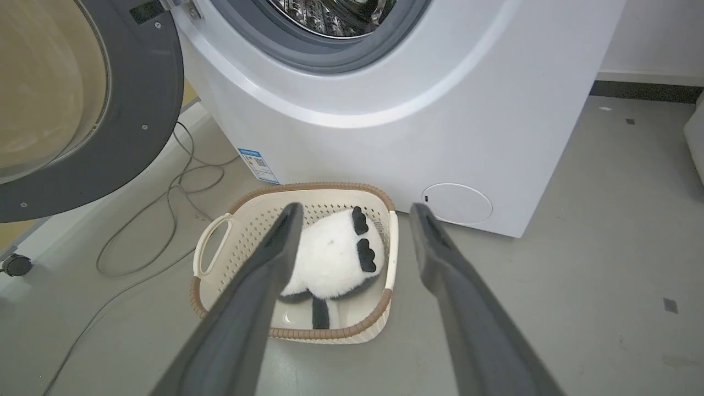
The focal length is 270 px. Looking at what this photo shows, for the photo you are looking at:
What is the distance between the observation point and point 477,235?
0.51 meters

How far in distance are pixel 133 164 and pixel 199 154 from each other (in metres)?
0.52

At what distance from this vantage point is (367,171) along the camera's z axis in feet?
1.59

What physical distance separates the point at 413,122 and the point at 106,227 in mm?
930

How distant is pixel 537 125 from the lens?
0.975ft

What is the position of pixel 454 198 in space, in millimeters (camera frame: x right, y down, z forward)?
(171, 8, 444)

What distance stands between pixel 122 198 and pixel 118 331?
1.634 feet

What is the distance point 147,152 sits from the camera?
1.455 ft

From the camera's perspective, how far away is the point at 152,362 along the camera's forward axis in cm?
48.4

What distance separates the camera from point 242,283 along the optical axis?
72 mm

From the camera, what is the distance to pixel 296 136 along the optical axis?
1.620ft

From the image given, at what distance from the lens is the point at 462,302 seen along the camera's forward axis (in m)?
0.07

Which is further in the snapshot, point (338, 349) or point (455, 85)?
point (338, 349)

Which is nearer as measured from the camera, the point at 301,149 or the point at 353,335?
the point at 353,335

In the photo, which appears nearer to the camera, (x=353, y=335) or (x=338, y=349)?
(x=353, y=335)

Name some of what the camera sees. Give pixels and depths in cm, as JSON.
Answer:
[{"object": "washing machine", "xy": [384, 82], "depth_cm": 35.6}, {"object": "basket", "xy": [380, 307], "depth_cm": 31.7}, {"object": "plush penguin", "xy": [330, 258], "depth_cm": 41.1}]

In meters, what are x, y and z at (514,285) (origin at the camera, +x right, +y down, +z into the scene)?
(0.270, 0.151, 0.440)

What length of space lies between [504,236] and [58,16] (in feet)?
2.32
